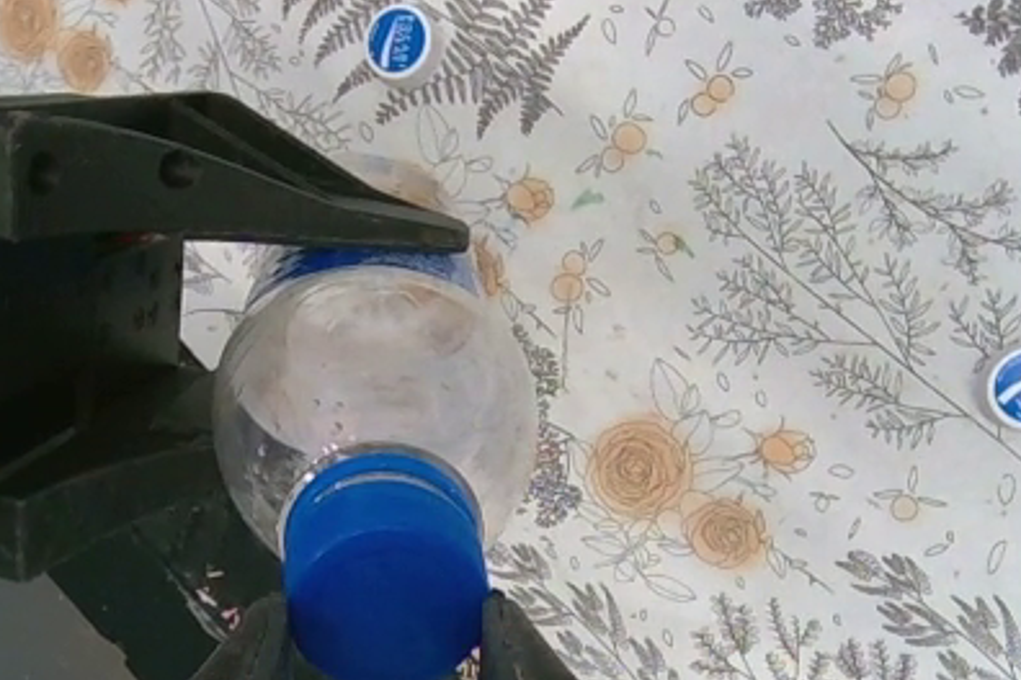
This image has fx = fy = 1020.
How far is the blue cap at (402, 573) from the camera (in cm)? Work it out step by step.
Actual span ≈ 2.9 cm
Endpoints: (284, 573), (486, 573)
Apparent span = 486 − 284 = 202 px
Depth = focal length × actual span ÷ apparent span = 1020 × 2.9 ÷ 202 = 14.6 cm
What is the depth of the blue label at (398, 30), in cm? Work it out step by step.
Actual span ≈ 2.7 cm
Endpoints: (398, 6), (398, 73)
Apparent span = 73 − 6 = 67 px
Depth = focal length × actual span ÷ apparent span = 1020 × 2.7 ÷ 67 = 41.1 cm
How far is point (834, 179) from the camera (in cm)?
36.4
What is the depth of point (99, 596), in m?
0.51
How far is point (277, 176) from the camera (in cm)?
24.9
